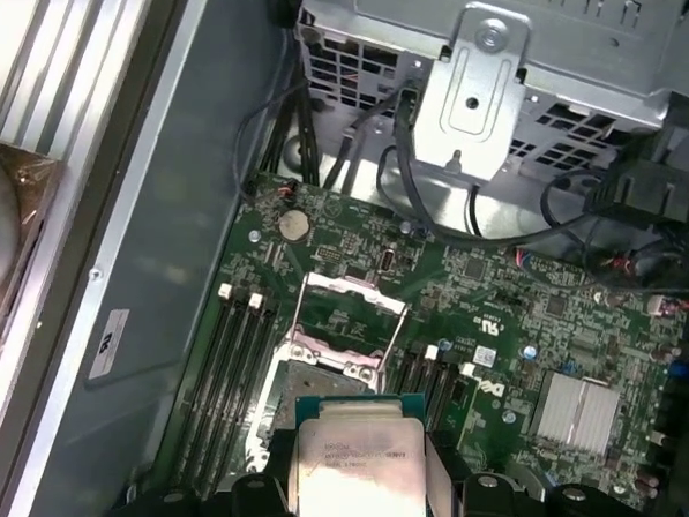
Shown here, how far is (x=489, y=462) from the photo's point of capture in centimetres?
29.2

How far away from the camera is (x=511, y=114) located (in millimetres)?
230

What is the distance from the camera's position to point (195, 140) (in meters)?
0.204

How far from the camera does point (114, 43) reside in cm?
34.6

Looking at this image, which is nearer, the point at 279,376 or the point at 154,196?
the point at 154,196

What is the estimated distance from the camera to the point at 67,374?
6.01 inches

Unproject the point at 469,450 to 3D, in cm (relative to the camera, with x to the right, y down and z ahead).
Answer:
(8.1, 12.4, 29.3)

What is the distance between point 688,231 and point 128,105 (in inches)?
10.59

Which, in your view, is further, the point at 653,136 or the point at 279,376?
the point at 279,376

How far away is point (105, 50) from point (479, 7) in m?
0.276

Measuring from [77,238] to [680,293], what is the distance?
0.340m

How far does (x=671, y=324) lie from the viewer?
0.983ft

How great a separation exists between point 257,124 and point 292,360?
0.514 feet

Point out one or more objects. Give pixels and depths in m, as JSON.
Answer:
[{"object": "cpu cover", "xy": [350, 317], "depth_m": 0.301}, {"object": "finned heatsink", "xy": [576, 410], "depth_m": 0.285}]

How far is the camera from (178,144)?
0.184m

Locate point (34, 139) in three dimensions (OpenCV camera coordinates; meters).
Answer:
(-0.234, -0.090, 0.341)

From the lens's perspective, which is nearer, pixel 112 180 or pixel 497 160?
pixel 112 180

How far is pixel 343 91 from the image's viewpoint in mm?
303
